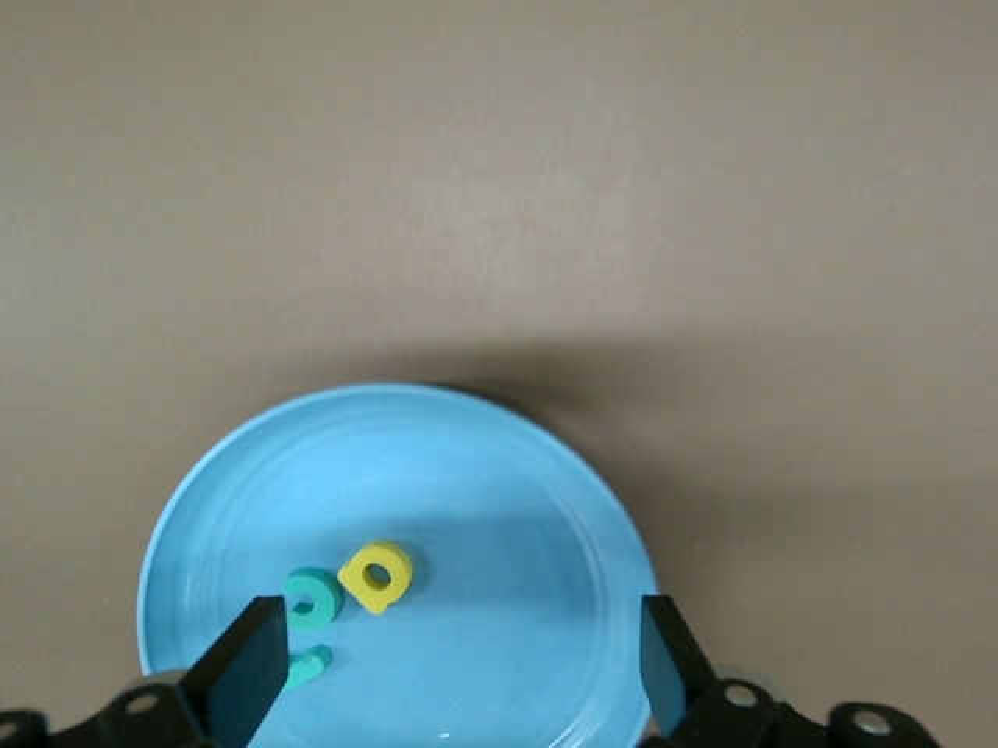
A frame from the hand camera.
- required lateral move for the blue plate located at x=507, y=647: right
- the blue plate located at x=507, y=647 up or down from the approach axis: down
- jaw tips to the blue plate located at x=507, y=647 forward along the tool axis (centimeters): 7.5
